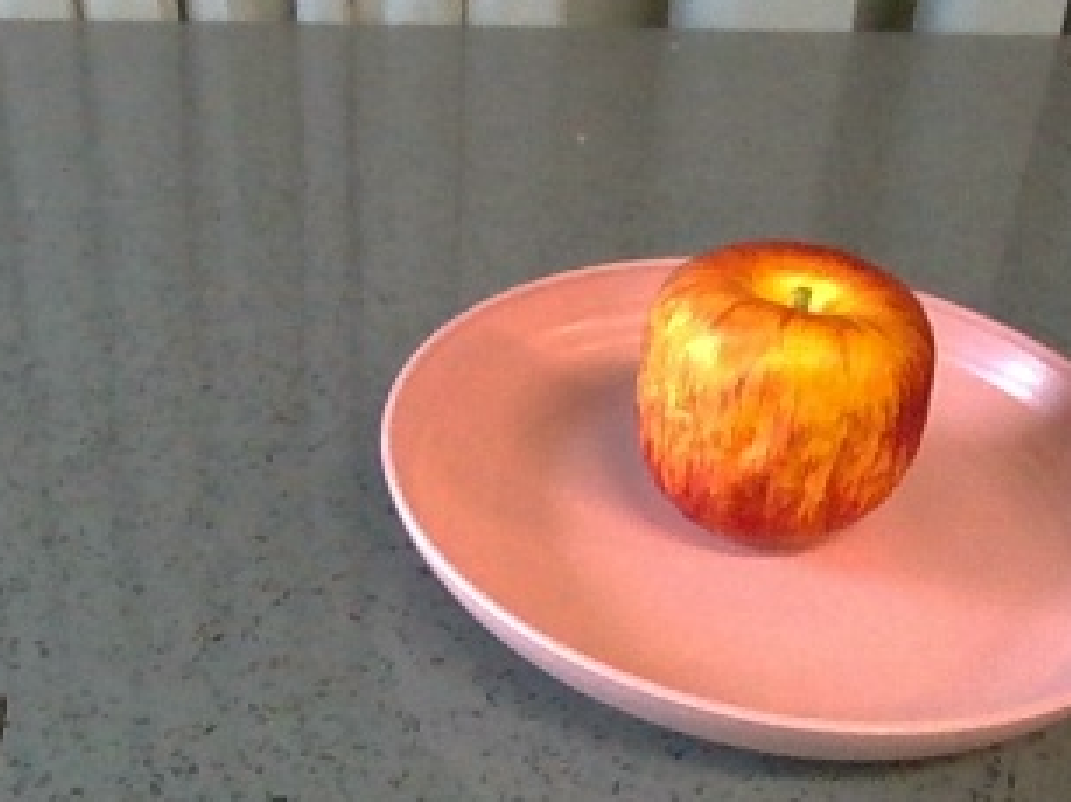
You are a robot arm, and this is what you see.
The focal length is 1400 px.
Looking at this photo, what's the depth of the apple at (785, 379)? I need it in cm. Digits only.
30.7

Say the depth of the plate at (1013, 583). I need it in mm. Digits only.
332

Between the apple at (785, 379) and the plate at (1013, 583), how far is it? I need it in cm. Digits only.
8.3

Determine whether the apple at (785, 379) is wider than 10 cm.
no

